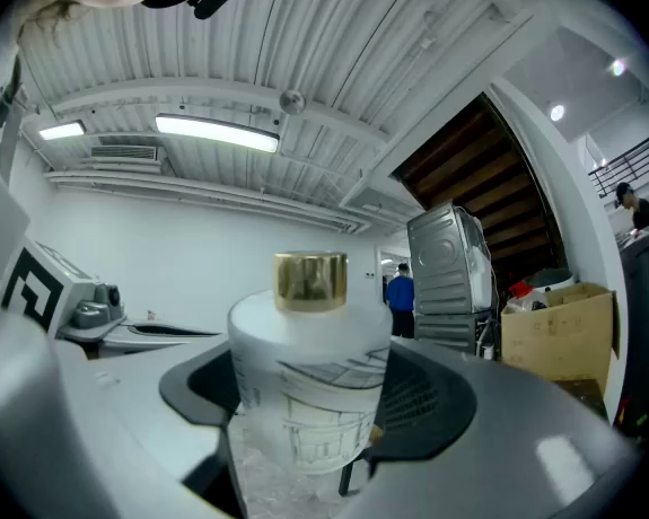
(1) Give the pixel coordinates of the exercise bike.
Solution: Not in the image
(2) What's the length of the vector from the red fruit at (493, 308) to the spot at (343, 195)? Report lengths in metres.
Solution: No red fruit in view
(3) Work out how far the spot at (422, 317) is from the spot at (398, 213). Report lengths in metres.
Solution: 1.73 m
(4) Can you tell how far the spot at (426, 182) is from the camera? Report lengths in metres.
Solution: 1.70 m
